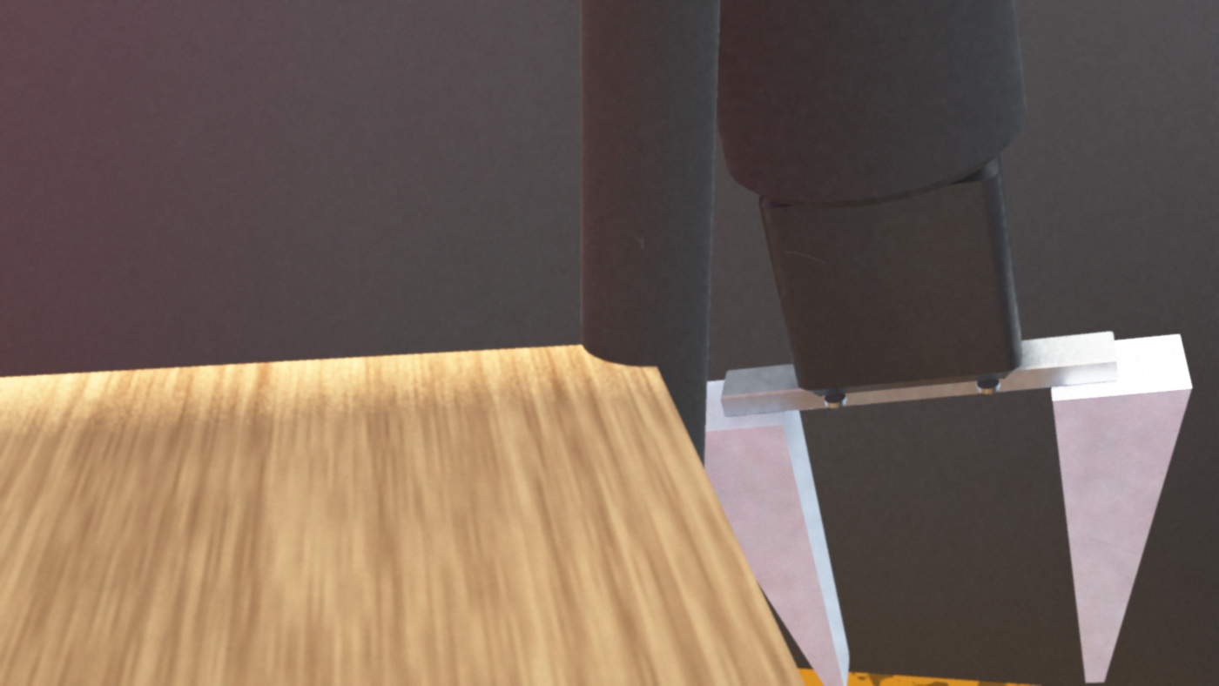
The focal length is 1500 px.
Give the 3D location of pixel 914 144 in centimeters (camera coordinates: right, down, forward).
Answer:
(5.8, -3.8, 28.6)

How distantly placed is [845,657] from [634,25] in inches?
8.98

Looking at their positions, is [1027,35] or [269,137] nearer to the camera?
[1027,35]

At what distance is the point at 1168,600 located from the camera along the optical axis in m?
0.58

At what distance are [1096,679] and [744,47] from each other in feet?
0.63

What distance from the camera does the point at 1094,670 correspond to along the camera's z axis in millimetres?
374

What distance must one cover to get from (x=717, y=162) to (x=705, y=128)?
301mm

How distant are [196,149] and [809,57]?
0.33m

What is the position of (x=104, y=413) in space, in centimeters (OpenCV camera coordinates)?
(-7.6, 1.1, 22.6)

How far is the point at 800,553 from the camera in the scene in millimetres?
370

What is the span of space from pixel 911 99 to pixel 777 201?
0.04 meters

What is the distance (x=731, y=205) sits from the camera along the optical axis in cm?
53.7

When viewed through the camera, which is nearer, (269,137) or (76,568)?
(76,568)

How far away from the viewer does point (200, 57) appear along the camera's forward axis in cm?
53.8

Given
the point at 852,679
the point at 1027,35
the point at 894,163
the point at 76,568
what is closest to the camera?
the point at 76,568

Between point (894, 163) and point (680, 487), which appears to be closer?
point (680, 487)

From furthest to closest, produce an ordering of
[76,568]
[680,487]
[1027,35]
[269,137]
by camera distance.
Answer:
1. [269,137]
2. [1027,35]
3. [680,487]
4. [76,568]

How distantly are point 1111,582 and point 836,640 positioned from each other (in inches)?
2.81

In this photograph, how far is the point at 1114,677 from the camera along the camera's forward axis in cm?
59.3

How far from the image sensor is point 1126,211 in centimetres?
52.1

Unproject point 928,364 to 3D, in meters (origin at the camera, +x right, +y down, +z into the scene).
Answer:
(0.070, 0.005, 0.329)

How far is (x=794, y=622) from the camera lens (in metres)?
0.38

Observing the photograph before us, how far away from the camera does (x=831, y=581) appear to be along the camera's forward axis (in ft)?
1.29
